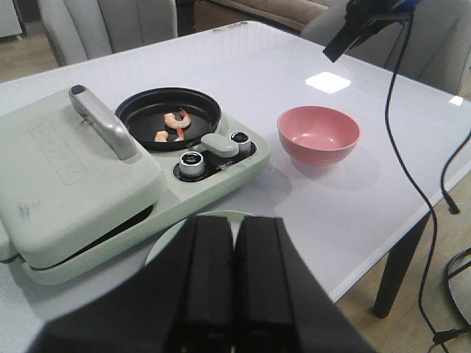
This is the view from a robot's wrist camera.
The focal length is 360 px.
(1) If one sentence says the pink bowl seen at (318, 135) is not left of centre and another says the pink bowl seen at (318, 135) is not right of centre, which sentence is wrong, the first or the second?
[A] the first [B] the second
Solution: [B]
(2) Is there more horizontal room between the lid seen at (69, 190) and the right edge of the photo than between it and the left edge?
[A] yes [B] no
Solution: [A]
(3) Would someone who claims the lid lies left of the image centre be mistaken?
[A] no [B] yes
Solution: [A]
